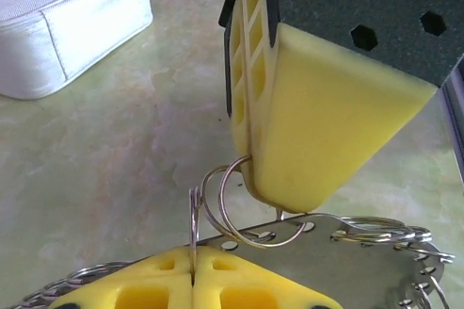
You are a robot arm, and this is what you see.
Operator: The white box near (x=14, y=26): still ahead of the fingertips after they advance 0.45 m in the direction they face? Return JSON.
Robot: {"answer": false}
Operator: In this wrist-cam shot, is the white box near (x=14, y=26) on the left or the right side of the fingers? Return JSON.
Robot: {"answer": "left"}
